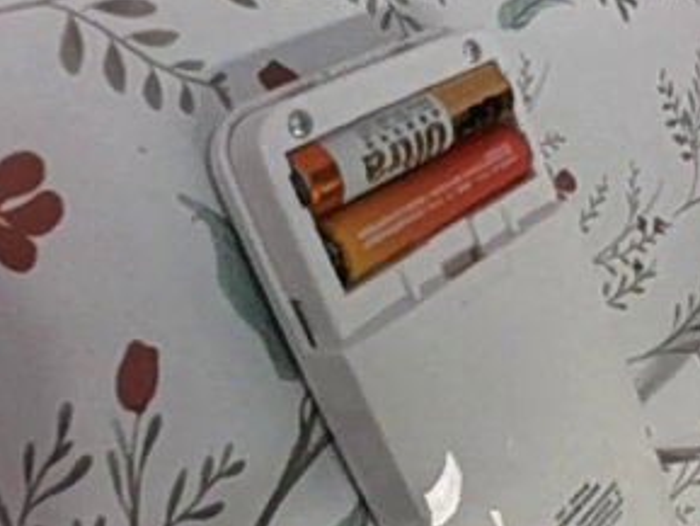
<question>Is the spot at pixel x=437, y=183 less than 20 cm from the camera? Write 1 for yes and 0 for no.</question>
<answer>1</answer>
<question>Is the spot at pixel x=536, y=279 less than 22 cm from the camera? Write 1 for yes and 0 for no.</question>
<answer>1</answer>
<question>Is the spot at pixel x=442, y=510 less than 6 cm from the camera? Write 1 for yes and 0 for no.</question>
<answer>0</answer>
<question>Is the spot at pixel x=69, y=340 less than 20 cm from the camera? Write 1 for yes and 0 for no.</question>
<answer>1</answer>
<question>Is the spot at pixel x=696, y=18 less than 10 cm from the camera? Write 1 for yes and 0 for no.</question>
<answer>0</answer>
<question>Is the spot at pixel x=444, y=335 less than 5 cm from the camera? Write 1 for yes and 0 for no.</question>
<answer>0</answer>
